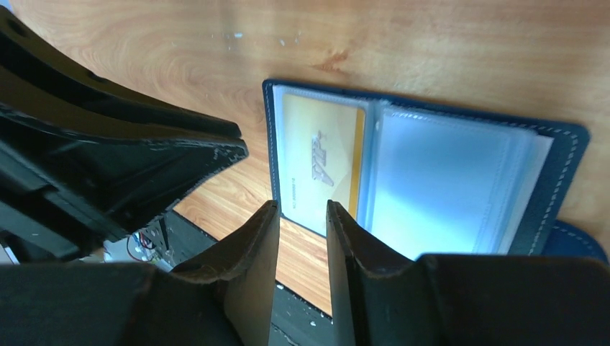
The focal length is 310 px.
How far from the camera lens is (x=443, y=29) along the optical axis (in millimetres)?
125

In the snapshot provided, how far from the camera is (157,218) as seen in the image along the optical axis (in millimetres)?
175

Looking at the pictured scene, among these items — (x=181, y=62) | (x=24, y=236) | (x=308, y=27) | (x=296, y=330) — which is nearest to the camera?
(x=24, y=236)

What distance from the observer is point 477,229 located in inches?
5.49

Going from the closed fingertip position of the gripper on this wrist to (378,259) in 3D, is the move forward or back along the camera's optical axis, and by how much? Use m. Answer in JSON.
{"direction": "back", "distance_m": 0.072}

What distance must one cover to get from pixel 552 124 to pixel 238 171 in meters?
0.208

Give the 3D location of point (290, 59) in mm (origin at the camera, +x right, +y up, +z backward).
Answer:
(-6, 65, -180)

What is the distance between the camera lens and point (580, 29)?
0.332 ft

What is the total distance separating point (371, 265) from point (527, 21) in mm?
105

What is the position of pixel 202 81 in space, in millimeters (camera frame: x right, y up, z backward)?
(-78, 71, -241)

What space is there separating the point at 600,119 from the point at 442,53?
0.059 m

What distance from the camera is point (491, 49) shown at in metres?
0.118

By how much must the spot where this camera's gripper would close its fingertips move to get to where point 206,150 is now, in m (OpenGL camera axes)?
(-0.046, 0.030, -0.021)

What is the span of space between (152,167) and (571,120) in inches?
7.20

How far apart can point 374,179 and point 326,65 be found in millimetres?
67

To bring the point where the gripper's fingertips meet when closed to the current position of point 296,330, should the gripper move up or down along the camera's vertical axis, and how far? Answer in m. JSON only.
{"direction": "down", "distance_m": 0.137}

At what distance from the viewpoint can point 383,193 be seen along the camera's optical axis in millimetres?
164

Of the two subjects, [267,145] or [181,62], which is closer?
[267,145]

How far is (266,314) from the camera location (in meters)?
0.107

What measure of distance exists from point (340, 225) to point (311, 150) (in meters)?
0.086

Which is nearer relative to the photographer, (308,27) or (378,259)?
(378,259)

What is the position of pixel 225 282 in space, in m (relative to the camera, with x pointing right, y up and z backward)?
(-0.013, -0.019, -0.052)

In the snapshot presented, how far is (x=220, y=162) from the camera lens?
0.180 meters

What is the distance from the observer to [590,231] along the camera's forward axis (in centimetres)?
12.1

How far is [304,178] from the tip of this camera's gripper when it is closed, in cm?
5.3

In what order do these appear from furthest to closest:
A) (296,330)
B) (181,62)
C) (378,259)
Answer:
(296,330), (181,62), (378,259)

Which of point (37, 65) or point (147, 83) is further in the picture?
point (147, 83)
